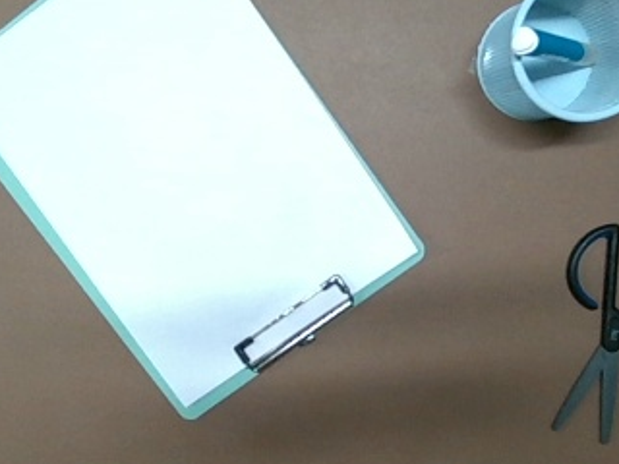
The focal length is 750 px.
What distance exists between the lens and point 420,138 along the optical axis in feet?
1.78

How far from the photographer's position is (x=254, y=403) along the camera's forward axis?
558mm

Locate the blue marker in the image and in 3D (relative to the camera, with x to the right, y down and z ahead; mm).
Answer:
[548, 47], at (144, -111, 461)

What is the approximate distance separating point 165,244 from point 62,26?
0.17m

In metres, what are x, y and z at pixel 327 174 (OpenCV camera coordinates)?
(0.013, -0.040, 0.542)

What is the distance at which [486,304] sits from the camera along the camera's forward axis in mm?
551

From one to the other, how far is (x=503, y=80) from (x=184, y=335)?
0.28 meters

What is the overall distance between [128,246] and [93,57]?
0.14 m

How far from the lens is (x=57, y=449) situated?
56.1 cm

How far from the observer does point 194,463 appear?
1.842ft

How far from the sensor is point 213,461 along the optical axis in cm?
56.1

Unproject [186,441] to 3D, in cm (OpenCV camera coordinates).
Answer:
(-9.4, 16.0, 56.0)

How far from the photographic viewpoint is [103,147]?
1.777 ft

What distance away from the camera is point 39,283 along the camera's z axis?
21.70 inches

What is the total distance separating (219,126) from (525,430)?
32.0 centimetres
